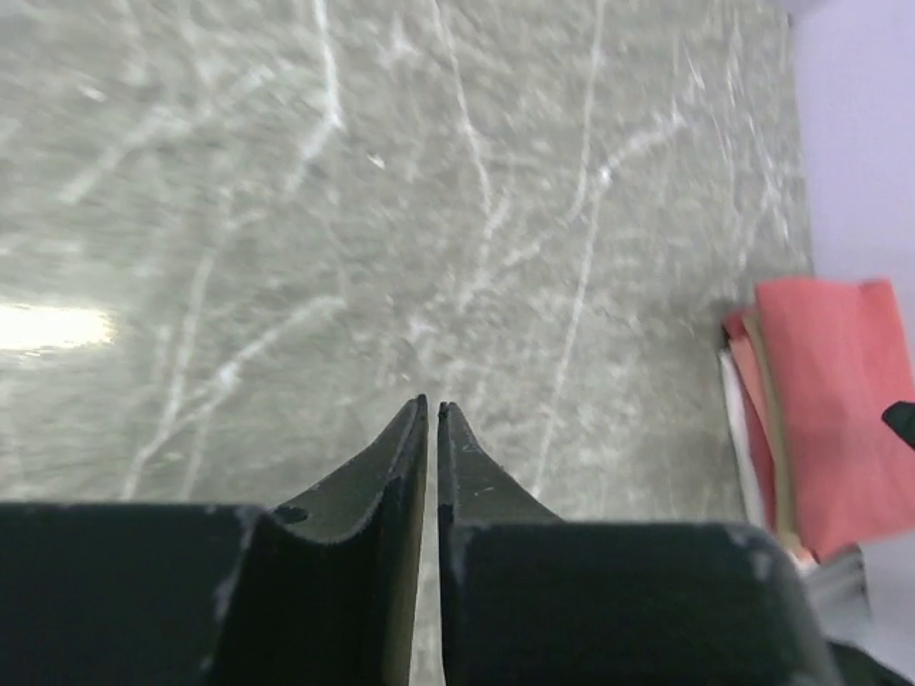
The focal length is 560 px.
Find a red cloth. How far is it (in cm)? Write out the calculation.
Pixel: (834, 336)
Edges: (824, 281), (871, 537)
Apparent size = sqrt((871 - 824)^2 + (537 - 281)^2) = 260 px
Physical size ≈ 24.6 cm
Depth = focal length * physical size / apparent size = 560 * 24.6 / 260 = 53.0 cm
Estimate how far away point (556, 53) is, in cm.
51.1
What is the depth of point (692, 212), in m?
0.594
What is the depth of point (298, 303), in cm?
37.2
